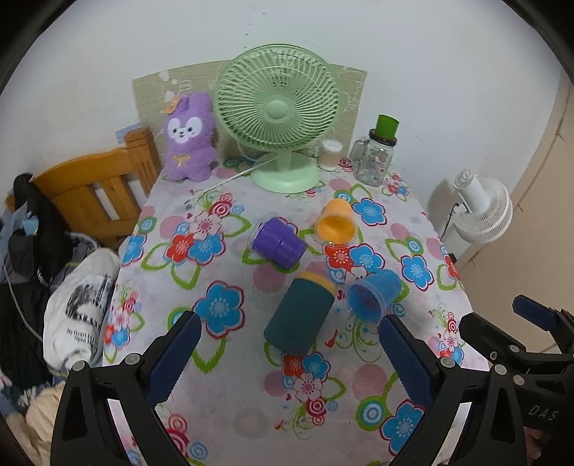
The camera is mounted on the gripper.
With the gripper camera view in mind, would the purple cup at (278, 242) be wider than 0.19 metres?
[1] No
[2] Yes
1
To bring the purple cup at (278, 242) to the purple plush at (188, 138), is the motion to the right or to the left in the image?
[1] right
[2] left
2
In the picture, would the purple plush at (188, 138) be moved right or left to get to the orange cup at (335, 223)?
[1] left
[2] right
2
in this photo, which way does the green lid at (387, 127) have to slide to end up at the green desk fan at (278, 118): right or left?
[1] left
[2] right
1
